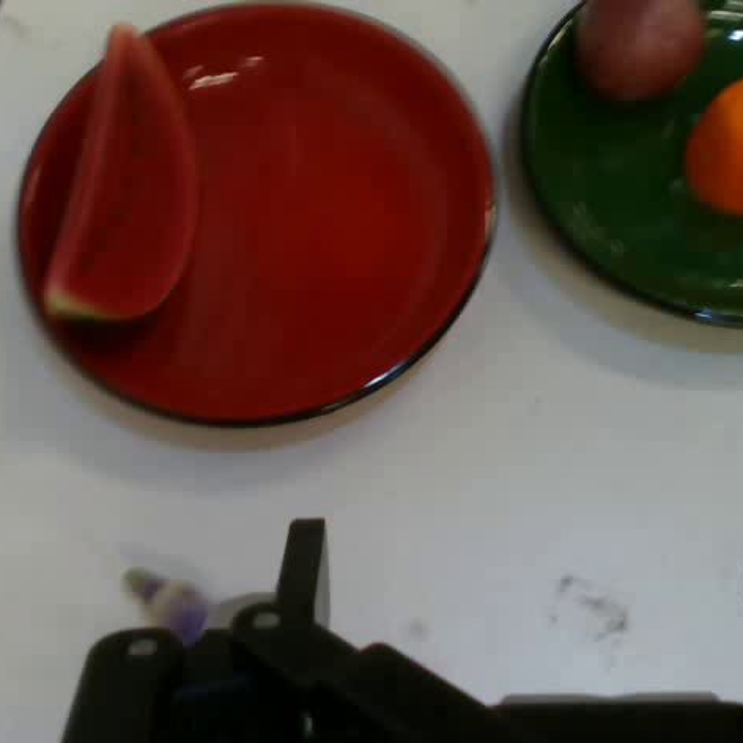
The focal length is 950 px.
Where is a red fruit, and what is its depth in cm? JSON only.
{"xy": [123, 247], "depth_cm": 45.2}
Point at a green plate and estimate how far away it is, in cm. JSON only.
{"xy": [605, 161], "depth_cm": 52.7}
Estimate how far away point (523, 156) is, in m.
0.499
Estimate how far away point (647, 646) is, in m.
0.431
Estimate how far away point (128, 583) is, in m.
0.453
